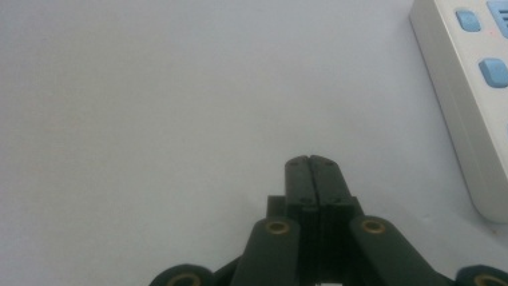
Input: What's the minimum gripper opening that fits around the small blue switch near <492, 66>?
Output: Around 1.3 cm, I'd say.
